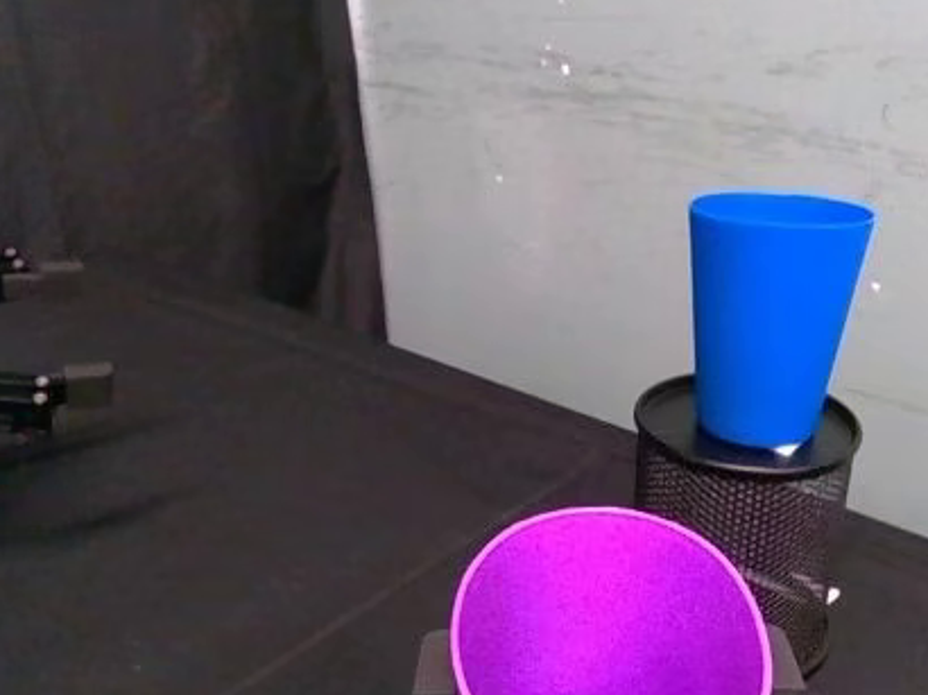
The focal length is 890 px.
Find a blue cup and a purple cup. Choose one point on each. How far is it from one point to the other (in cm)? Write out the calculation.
Blue cup: pixel (777, 261), depth ≈ 28.6 cm
Purple cup: pixel (612, 646), depth ≈ 17.2 cm
Difference in the image plane ≈ 10.9 cm
Depth difference = 28.6 - 17.2 = 11.4 cm
Distance = √(difference in the image plane² + depth difference²) = √(10.9² + 11.4²) = 15.8 cm
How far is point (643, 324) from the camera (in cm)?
85.9
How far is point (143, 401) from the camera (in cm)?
57.0
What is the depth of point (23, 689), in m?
0.332
